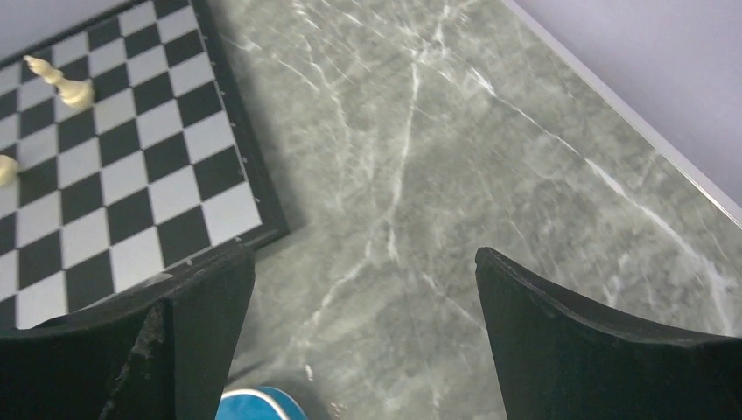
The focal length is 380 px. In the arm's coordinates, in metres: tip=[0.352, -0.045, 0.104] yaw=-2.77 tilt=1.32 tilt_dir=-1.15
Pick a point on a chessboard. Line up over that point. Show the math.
Chessboard: at (140, 188)
Spot straight below the gripper: (400, 303)
Gap right in the picture ≈ -0.187 m
Gap up in the picture ≈ 0.086 m
Picture right, in the arm's axes = (cos(yaw), sin(yaw)) = (cos(-2.77), sin(-2.77)) = (-0.932, -0.363)
Picture up, in the arm's axes = (-sin(yaw), cos(yaw)) = (0.363, -0.932)
Move = gap right · picture right + gap up · picture up = -0.187 · (-0.932, -0.363) + 0.086 · (0.363, -0.932) = (0.206, -0.012) m
Target = tip + move = (0.352, -0.045) + (0.206, -0.012) = (0.558, -0.057) m
Distance to move = √(0.206² + (-0.012)²) = 0.206 m
Lined up already (within 0.02 m)? 0.206 ≥ 0.02, so no
